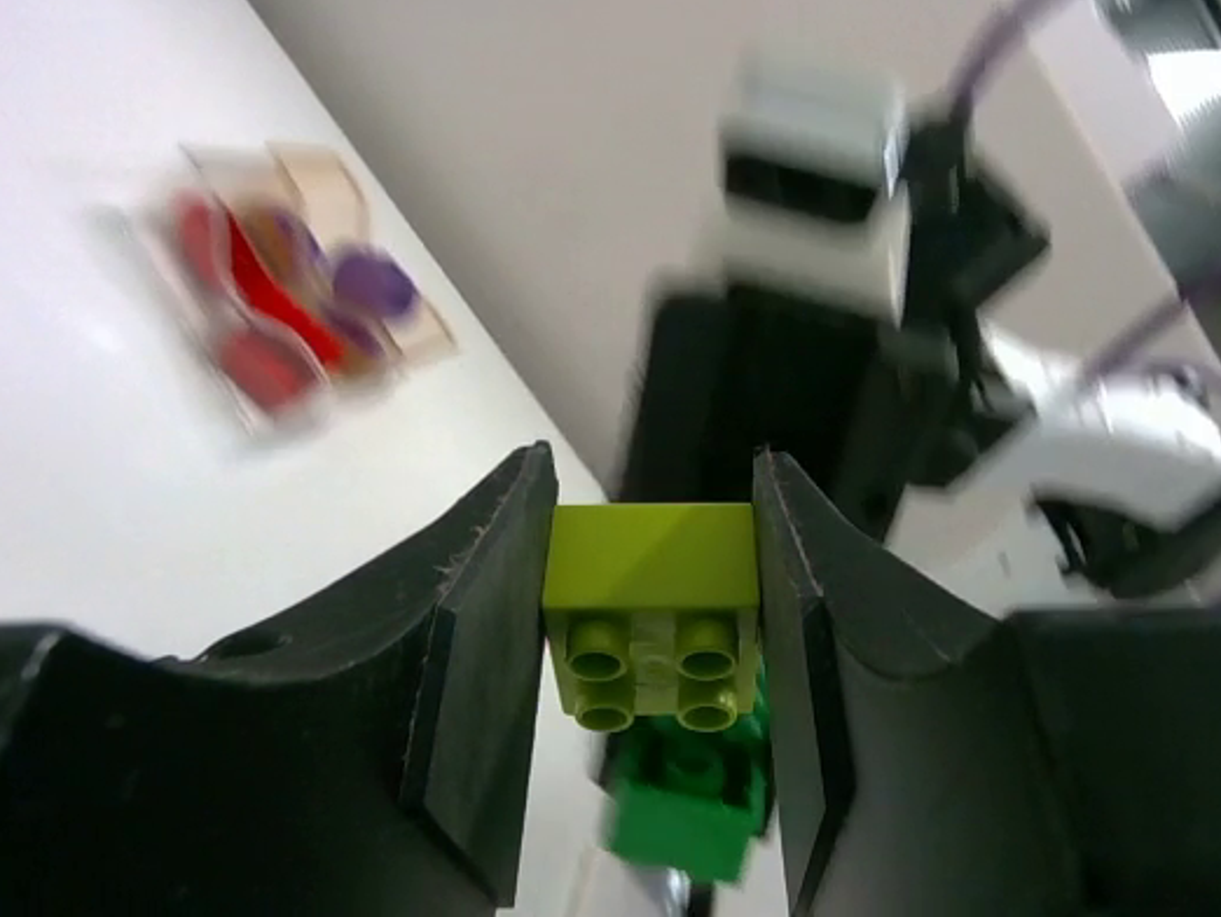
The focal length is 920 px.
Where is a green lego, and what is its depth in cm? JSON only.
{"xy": [651, 583], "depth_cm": 12.7}
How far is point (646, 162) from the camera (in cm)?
86.7
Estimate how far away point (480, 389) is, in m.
0.799
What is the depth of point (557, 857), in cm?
55.7
